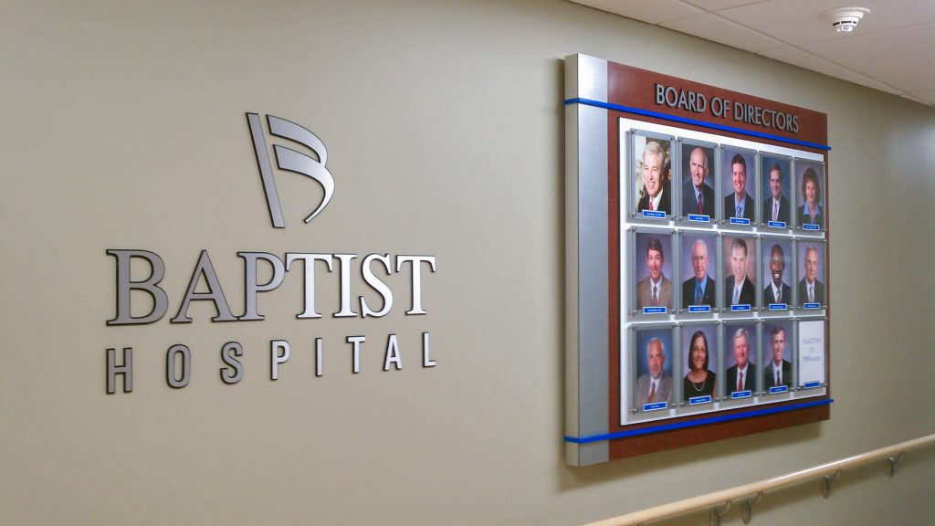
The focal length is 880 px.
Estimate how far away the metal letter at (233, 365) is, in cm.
278.3
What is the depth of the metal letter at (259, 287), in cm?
282.4
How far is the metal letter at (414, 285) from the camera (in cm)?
327.9
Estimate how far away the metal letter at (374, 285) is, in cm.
315.8
